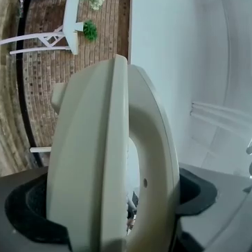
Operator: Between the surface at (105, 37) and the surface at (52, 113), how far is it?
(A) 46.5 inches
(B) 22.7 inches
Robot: (A)
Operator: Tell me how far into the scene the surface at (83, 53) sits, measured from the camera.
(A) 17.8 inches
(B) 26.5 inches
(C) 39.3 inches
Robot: (C)
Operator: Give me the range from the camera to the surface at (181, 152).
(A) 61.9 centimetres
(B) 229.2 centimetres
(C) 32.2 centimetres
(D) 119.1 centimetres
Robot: (B)
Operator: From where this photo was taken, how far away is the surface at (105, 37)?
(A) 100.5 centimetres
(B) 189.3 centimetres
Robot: (A)
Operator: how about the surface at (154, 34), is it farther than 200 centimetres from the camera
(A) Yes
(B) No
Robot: (B)
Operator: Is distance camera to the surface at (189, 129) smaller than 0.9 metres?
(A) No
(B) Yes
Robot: (A)
